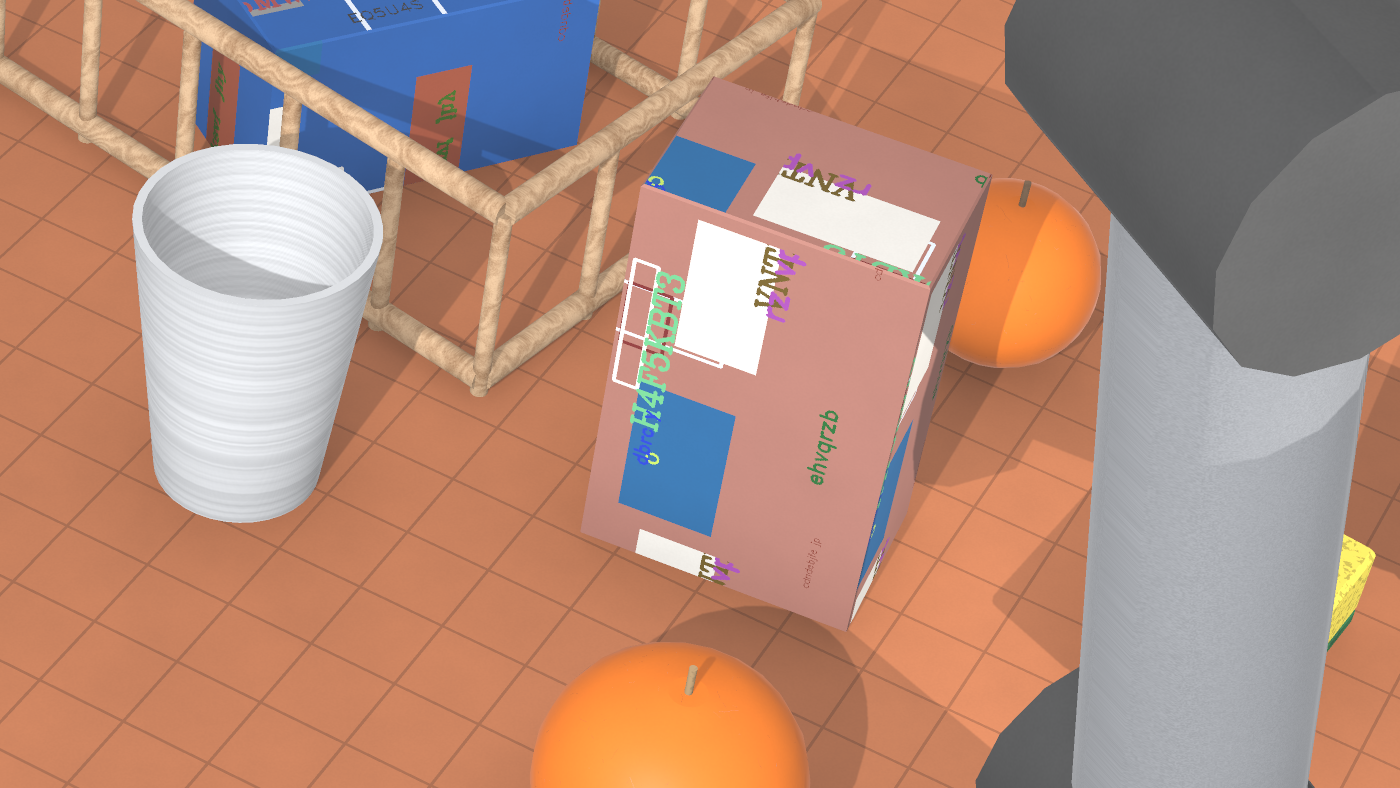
Q1. what depth is point [692, 278] at
A1. 1.19 m.

Q2. What's the distance from my viewpoint to the box at [780, 349]?
A2. 1.20 m.

Q3. Check whether point [589, 16] lies at a greater depth than the cup at [245, 356]. Answer yes or no.
A3. Yes.

